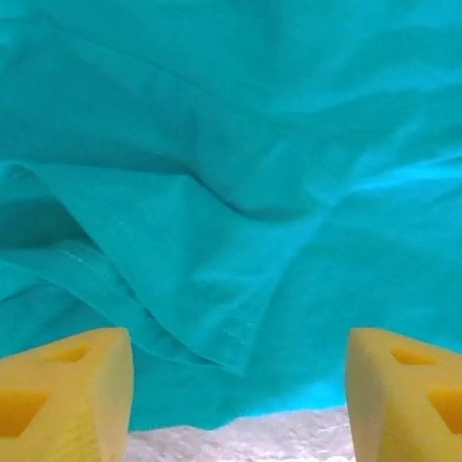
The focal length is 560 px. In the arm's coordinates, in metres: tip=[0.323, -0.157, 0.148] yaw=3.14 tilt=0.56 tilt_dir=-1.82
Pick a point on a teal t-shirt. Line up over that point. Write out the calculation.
Teal t-shirt: pixel (310, 119)
Where the gripper would land: (195, 282)
Offset right in the picture ≈ 0.040 m
Offset up in the picture ≈ 0.055 m
Picture right, in the arm's axes = (cos(yaw), sin(yaw)) = (cos(3.14), sin(3.14)) = (-1.000, 0.002)
Picture up, in the arm's axes = (-sin(yaw), cos(yaw)) = (-0.002, -1.000)
Move = offset right * picture right + offset up * picture up = 0.040 * (-1.000, 0.002) + 0.055 * (-0.002, -1.000) = (-0.040, -0.055) m
New position = tip + move = (0.323, -0.157) + (-0.040, -0.055) = (0.283, -0.212) m
Distance to move = sqrt((-0.040)^2 + (-0.055)^2) = 0.068 m
Lined up already (within 0.02 m)? 0.068 >= 0.02, so no
